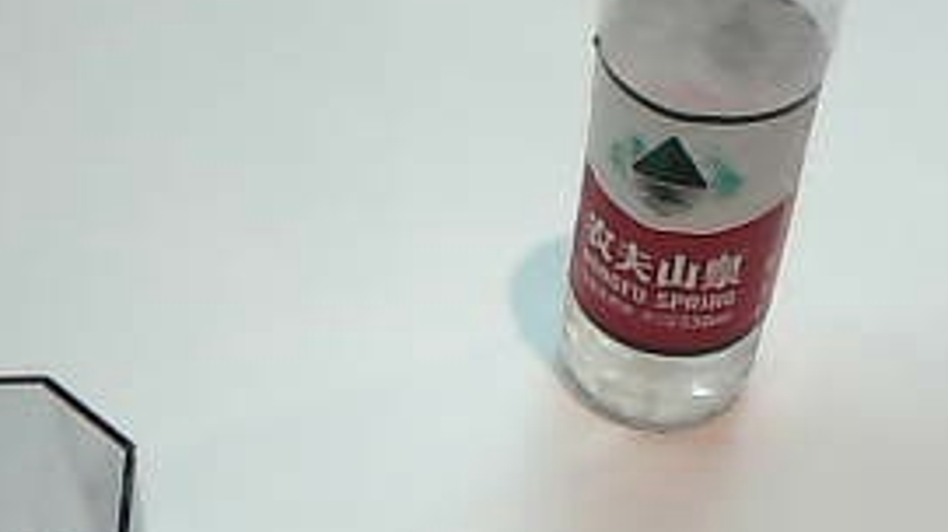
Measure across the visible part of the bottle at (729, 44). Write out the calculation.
Actual span ~ 5.9 cm
Edge pixels: (601, 26), (826, 58)
Apparent span = sqrt((826 - 601)**2 + (58 - 26)**2) = 227 px
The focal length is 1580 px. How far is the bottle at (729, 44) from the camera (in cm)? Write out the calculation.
Distance from the camera = focal length * actual span / apparent span = 1580 * 5.9 / 227 = 41.1 cm
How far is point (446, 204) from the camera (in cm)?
57.4
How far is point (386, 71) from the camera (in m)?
0.62
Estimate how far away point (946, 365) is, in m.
0.53
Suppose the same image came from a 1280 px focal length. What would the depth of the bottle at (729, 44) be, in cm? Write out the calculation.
Distance from the camera = focal length * actual span / apparent span = 1280 * 5.9 / 227 = 33.3 cm
